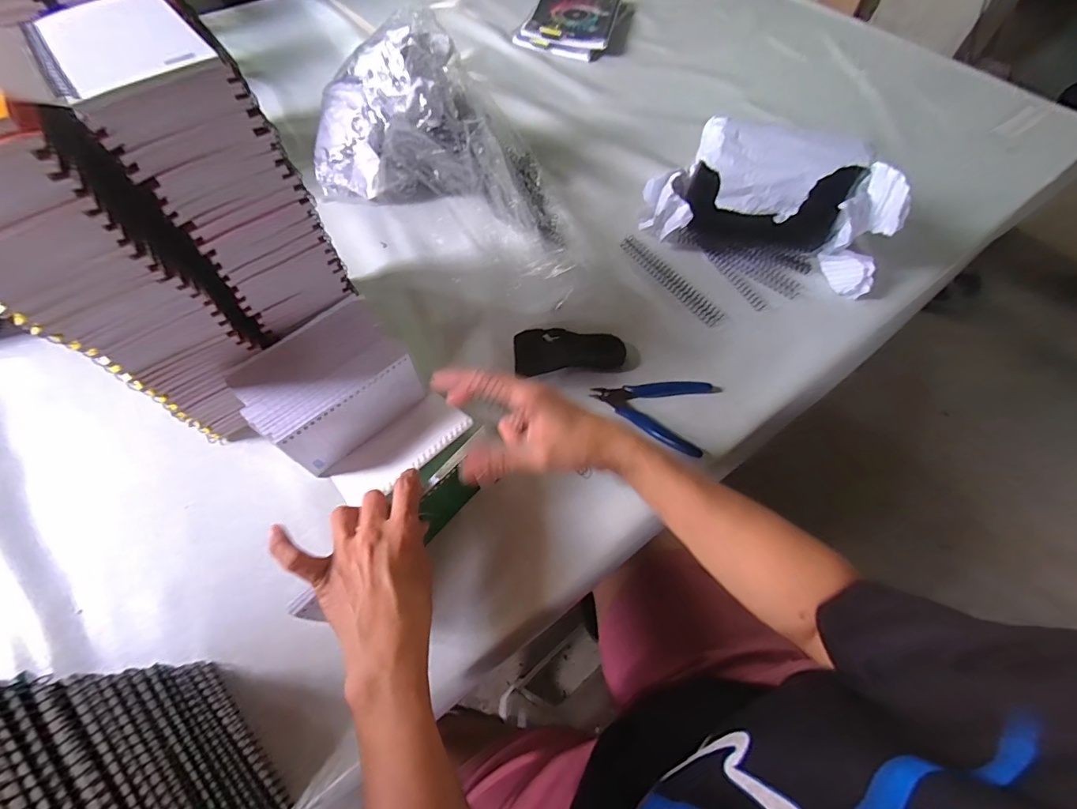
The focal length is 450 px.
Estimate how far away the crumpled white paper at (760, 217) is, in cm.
53.4
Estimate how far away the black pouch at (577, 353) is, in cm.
50.9
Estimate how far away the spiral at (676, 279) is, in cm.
56.3
